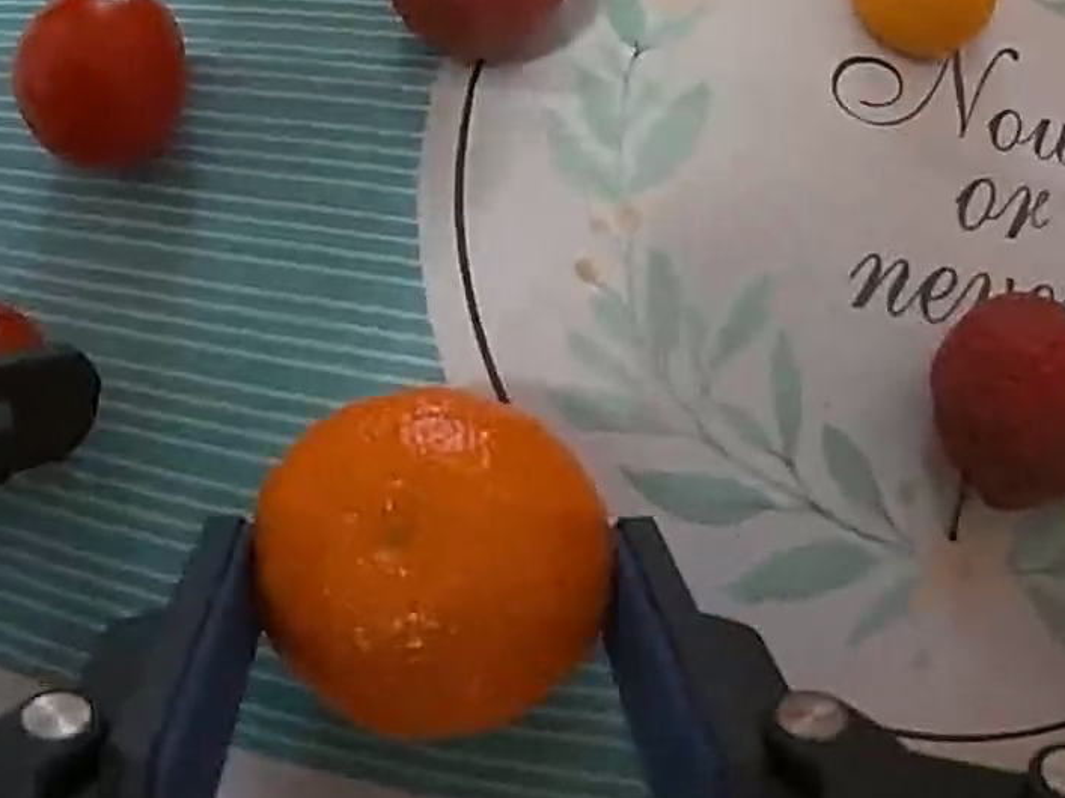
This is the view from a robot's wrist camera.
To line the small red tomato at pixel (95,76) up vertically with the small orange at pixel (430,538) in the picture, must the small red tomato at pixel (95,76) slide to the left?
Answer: no
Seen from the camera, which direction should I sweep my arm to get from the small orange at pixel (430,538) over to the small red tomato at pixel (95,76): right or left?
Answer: left
